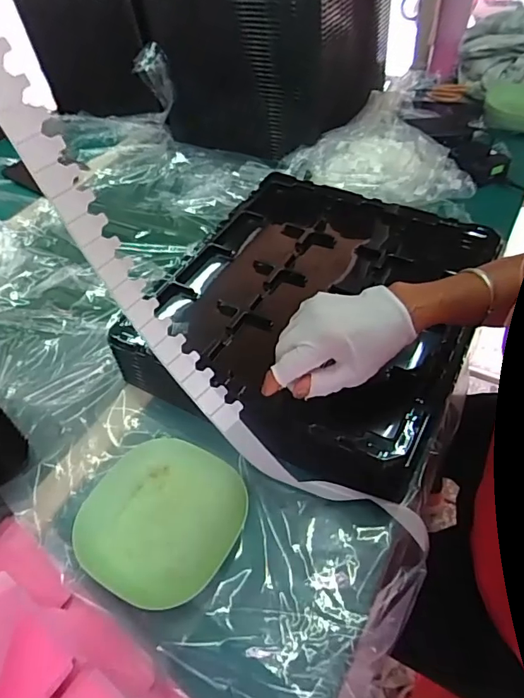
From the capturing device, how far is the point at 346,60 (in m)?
1.040

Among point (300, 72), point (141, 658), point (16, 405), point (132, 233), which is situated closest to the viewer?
point (141, 658)

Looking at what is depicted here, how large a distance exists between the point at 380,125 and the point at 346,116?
0.346 metres

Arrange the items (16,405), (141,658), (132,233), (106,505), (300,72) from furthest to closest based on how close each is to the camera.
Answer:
1. (300,72)
2. (132,233)
3. (16,405)
4. (106,505)
5. (141,658)

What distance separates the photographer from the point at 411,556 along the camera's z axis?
1.430 feet

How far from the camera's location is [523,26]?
101.5 cm

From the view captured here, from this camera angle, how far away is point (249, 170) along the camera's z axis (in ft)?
2.789

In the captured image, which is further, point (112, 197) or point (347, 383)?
point (112, 197)

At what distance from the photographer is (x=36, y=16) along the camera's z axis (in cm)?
100.3

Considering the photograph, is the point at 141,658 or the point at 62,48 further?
the point at 62,48

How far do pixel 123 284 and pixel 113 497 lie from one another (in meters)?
0.215

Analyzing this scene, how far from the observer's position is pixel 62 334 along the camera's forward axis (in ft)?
2.144

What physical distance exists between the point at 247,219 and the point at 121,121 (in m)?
0.523

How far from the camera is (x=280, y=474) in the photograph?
442 millimetres

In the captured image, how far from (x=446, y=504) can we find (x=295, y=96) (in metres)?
1.027

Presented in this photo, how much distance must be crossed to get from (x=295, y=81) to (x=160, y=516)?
0.952 meters

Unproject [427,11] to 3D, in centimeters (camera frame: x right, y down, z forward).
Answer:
(35.9, -73.5, 105.2)

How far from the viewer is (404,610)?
0.414 meters

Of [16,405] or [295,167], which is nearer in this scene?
[16,405]

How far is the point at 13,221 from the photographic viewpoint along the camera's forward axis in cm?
81.7

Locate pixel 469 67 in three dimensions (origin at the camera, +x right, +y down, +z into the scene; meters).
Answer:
(0.454, -0.615, 1.058)

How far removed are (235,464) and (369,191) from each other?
1.675 feet

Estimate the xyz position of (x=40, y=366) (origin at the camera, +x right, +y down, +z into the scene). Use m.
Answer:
(-0.279, 0.022, 0.611)
